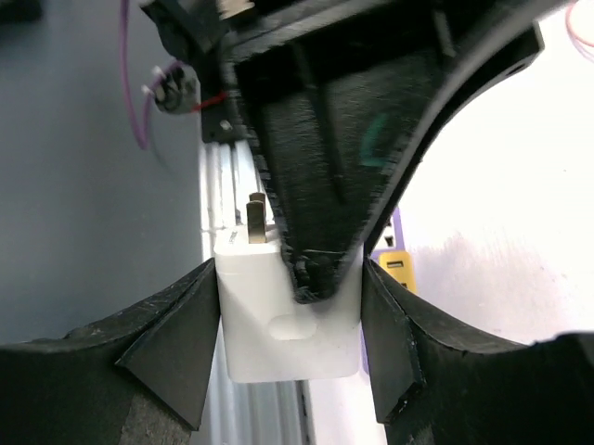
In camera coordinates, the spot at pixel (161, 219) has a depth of 16.9 inches.
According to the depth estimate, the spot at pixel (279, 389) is 13.8 inches from the camera.
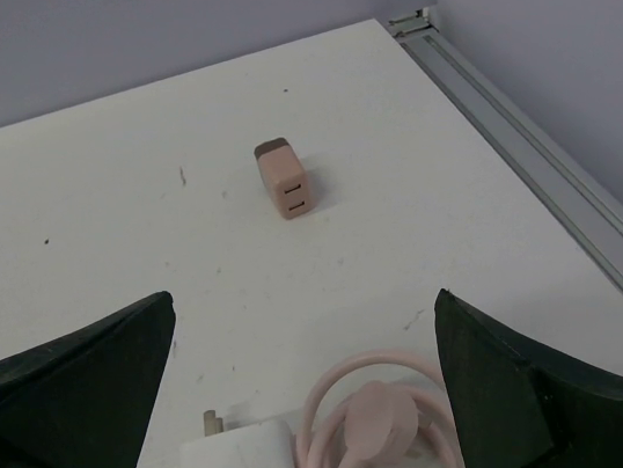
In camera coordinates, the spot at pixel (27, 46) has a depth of 17.3 inches.
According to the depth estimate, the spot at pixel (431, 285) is 11.3 inches from the camera.
